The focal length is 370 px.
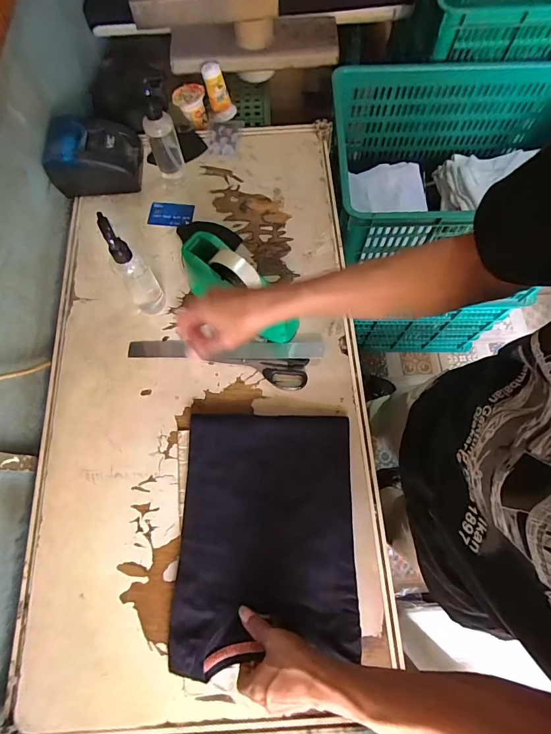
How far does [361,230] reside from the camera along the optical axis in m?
0.742

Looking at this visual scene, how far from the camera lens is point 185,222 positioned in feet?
2.335

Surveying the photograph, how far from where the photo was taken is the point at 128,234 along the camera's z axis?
697 millimetres

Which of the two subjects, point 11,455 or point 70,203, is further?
point 70,203

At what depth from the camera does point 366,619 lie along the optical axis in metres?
0.491

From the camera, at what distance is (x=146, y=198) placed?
737mm

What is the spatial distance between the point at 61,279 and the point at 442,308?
650mm

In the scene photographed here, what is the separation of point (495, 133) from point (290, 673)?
121.9 centimetres

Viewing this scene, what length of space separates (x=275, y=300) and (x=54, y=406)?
0.422 meters

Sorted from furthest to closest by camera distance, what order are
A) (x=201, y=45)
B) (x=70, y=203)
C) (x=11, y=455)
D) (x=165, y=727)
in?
(x=201, y=45) → (x=70, y=203) → (x=11, y=455) → (x=165, y=727)

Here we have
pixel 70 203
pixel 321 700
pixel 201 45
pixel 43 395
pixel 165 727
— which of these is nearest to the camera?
pixel 321 700

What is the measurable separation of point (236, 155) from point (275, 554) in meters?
0.731

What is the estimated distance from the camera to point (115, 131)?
71.0 cm

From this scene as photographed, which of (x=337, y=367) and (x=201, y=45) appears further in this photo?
(x=201, y=45)

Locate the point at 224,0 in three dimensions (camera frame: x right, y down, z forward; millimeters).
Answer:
(-105, -753, 771)

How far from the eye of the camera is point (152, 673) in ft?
1.547

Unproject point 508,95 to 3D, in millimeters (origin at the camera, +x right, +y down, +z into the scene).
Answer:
(548, -638, 881)

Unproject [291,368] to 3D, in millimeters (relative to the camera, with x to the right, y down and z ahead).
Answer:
(26, 3, 601)

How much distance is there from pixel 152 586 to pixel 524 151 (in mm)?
1241

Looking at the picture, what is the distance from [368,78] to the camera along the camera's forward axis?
833 millimetres

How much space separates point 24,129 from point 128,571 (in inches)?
28.92

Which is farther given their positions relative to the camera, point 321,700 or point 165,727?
point 165,727

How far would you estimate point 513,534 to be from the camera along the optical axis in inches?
10.68
